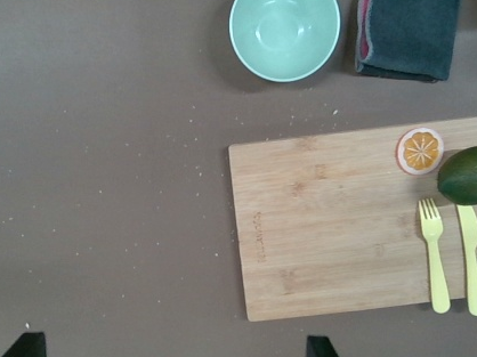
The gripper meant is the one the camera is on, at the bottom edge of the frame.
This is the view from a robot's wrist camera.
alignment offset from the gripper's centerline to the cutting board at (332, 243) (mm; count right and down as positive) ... [+173, +61]
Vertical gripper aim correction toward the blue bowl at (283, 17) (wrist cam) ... up
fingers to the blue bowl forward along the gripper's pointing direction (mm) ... 373
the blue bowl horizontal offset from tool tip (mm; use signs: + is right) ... +100
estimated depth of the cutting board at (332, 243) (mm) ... 567
